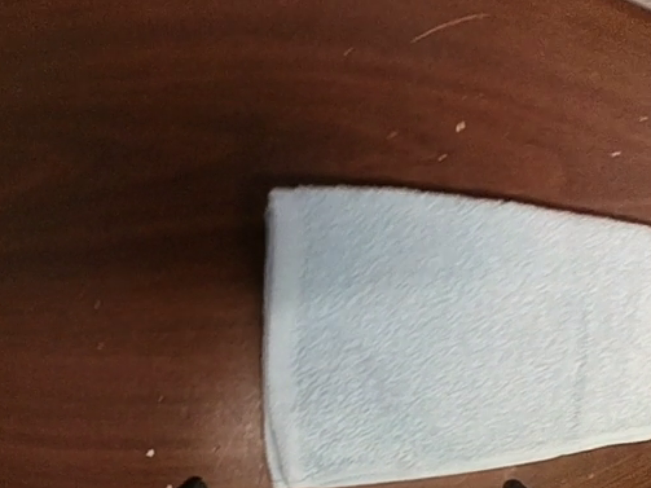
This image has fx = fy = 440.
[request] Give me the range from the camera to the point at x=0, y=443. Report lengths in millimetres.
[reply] 175
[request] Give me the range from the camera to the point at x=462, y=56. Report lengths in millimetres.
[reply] 221
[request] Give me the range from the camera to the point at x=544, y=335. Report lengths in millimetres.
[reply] 226
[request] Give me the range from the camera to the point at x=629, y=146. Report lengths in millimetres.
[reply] 245
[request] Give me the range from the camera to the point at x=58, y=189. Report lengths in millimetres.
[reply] 185
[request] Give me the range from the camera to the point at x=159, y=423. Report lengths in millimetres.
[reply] 193
